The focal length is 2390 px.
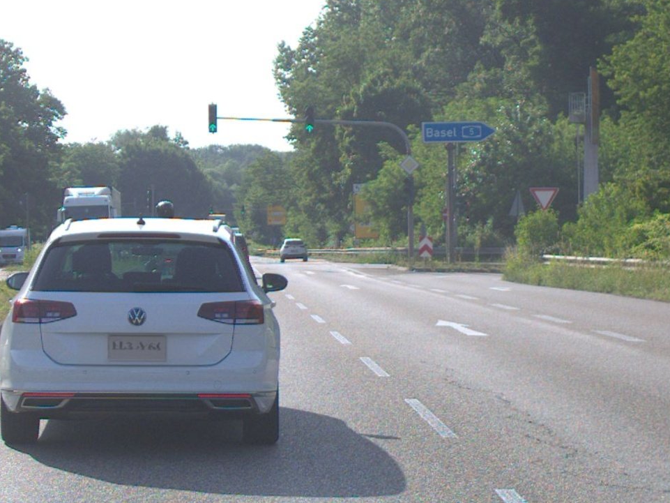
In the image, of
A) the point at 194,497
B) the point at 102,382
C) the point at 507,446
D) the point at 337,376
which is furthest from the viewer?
the point at 337,376

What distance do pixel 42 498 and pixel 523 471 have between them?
3.06m

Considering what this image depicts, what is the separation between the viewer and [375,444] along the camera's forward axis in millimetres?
15731

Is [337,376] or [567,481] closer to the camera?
[567,481]

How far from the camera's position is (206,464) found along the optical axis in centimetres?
1444

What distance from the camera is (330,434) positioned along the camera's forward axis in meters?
16.2

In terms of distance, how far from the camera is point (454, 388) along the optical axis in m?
20.5

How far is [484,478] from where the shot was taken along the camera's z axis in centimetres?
1383

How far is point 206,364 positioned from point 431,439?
273cm

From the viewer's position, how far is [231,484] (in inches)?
529

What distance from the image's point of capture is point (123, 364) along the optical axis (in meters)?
13.8

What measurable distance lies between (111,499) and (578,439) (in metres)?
4.49

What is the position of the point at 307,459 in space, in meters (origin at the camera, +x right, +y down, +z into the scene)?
(-0.17, 1.27, 14.72)

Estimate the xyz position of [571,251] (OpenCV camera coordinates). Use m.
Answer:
(6.97, -0.01, 70.87)

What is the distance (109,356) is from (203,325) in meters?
0.58

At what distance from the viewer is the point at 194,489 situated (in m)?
13.2

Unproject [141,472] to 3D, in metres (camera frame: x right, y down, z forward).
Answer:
(-1.12, 1.28, 13.85)

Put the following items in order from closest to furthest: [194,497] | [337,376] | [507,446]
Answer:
1. [194,497]
2. [507,446]
3. [337,376]

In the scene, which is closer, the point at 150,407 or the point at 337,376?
the point at 150,407

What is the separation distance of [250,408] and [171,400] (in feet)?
1.56

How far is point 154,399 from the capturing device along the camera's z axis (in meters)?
13.7

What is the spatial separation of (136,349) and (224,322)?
0.54m

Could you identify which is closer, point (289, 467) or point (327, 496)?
point (327, 496)
